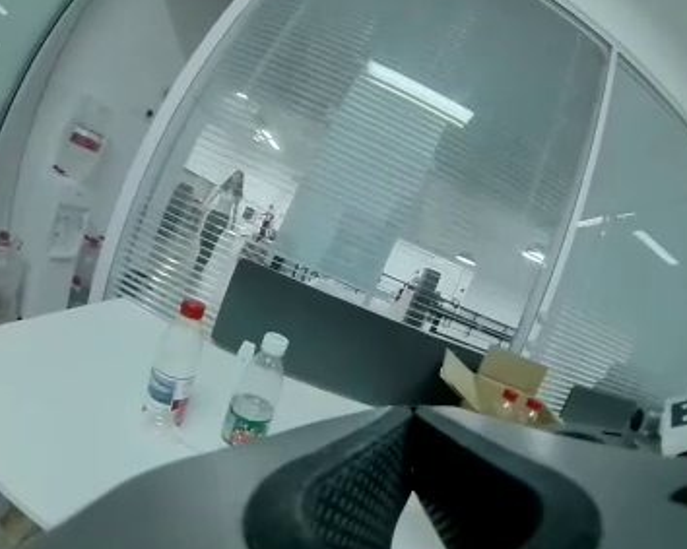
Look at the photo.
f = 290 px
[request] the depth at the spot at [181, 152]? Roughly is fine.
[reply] Around 31 in.
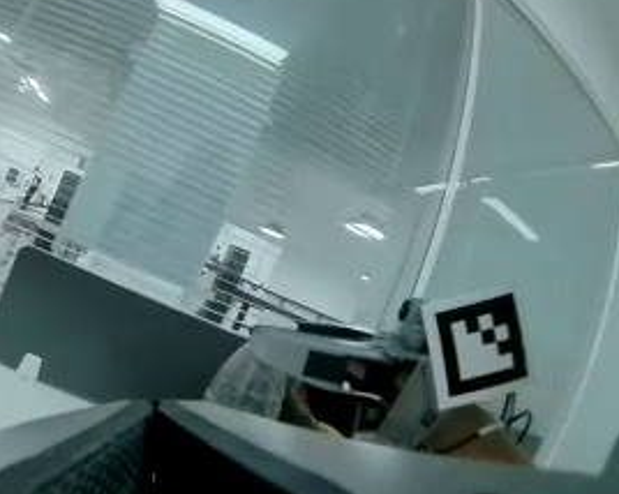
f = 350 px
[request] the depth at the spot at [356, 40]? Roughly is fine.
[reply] Around 34 in.
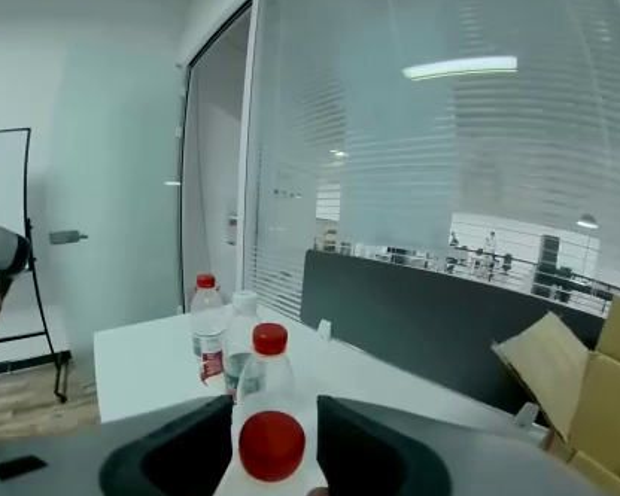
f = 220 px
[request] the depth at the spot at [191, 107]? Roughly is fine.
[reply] Around 60 in.
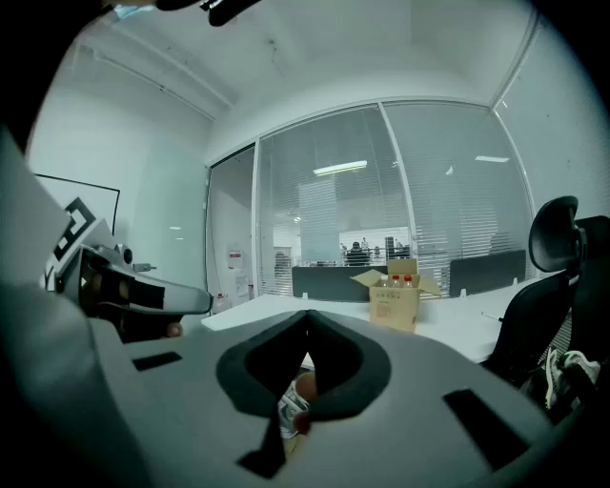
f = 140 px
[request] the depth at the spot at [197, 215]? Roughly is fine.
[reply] Around 62 in.
